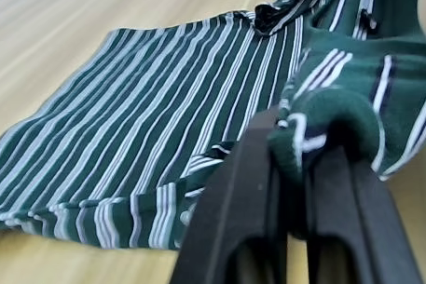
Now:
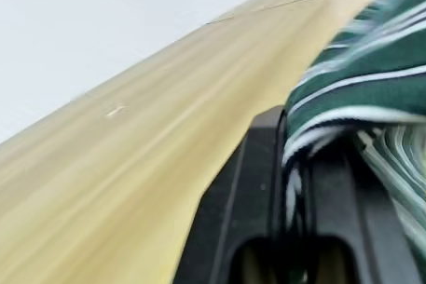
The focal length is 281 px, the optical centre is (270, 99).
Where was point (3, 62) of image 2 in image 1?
out of view
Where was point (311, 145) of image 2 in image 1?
on the gripper
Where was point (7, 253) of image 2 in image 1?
out of view
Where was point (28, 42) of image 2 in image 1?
out of view
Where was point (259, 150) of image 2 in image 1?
on the gripper
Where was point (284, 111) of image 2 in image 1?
on the gripper
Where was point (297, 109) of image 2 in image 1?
moved
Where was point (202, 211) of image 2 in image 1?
on the gripper
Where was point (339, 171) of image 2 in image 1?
on the gripper
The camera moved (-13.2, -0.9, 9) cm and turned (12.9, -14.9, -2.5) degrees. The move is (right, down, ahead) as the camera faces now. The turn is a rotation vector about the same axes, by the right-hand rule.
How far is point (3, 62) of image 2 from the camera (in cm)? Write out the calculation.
In image 1: out of view, so can't triangulate
Estimated depth ≈ 50.4 cm
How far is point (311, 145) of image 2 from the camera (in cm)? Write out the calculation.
In image 1: it moves with the camera, so can't triangulate
Estimated depth ≈ 6.4 cm
